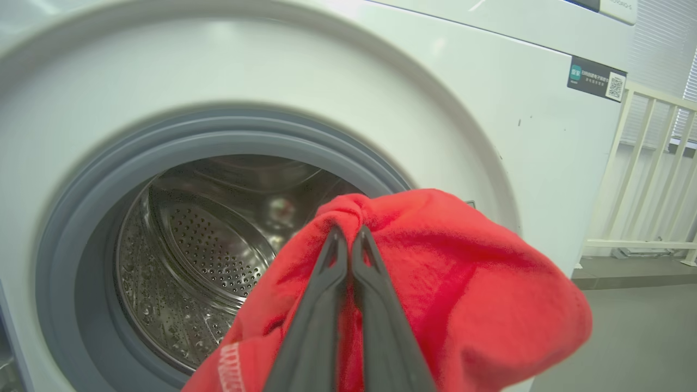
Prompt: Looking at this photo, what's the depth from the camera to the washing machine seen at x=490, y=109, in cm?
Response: about 17.2 cm

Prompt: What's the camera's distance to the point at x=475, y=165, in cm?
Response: about 19.6 cm

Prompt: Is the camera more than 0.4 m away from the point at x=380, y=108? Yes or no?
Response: no

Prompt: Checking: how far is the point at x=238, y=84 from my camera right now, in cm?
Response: about 16.3 cm

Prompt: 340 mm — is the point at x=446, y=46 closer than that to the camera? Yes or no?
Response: yes

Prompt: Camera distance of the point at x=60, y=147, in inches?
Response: about 6.1 in

